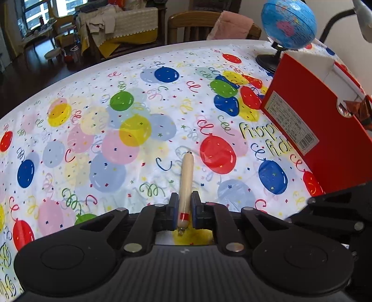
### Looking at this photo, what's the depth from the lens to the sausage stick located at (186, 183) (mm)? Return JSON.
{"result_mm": 165}

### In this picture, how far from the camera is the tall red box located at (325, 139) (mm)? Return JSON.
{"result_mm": 169}

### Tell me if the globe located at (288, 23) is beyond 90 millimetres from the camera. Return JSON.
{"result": true}

